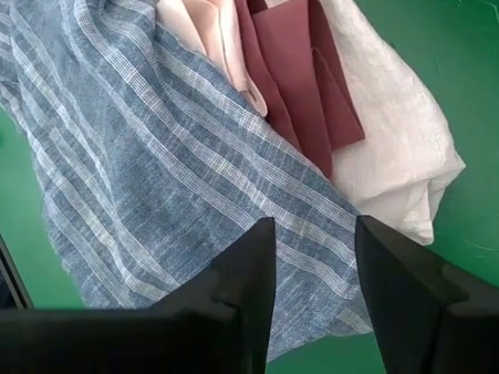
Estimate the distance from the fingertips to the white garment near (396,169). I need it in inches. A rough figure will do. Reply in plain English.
Roughly 5 inches.

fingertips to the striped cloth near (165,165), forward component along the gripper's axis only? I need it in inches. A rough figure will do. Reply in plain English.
The striped cloth near (165,165) is 3 inches ahead.

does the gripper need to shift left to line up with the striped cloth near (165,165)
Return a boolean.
True

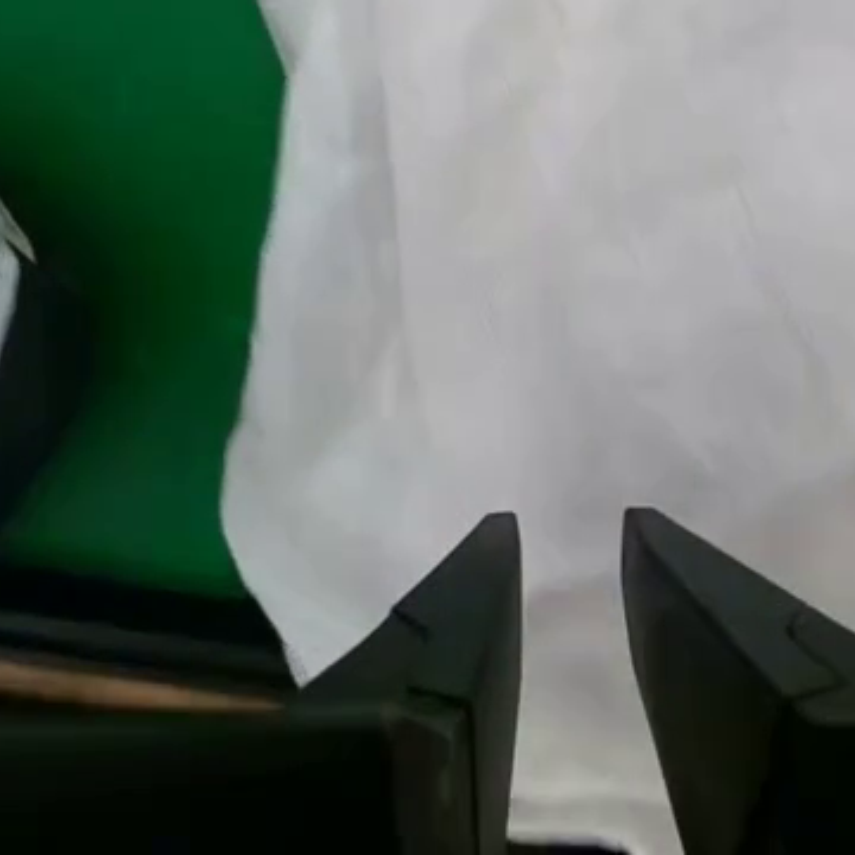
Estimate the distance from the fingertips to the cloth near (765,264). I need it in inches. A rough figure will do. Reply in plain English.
Roughly 4 inches.

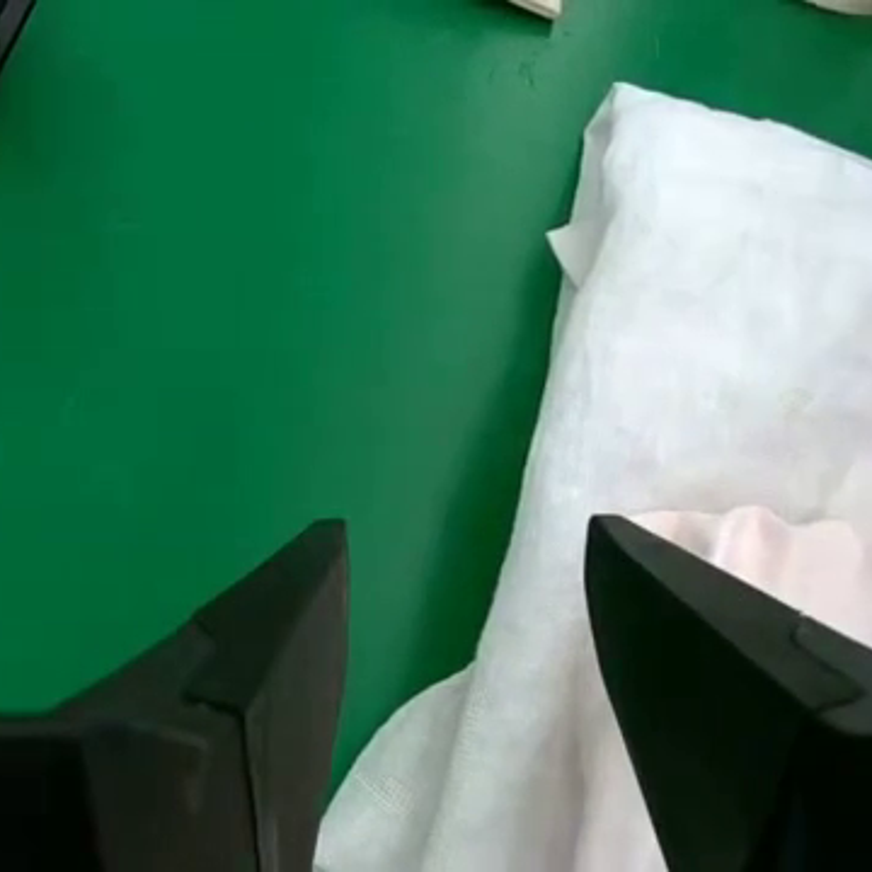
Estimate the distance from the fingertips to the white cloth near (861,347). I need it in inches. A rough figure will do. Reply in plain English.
Roughly 7 inches.

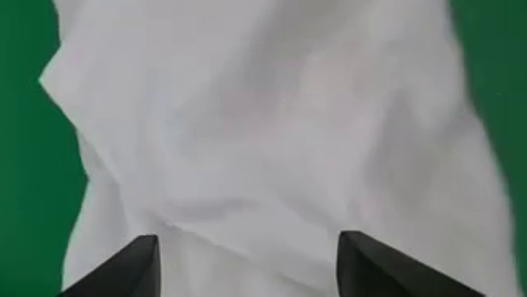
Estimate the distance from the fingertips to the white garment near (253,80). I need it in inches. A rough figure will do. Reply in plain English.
Roughly 5 inches.

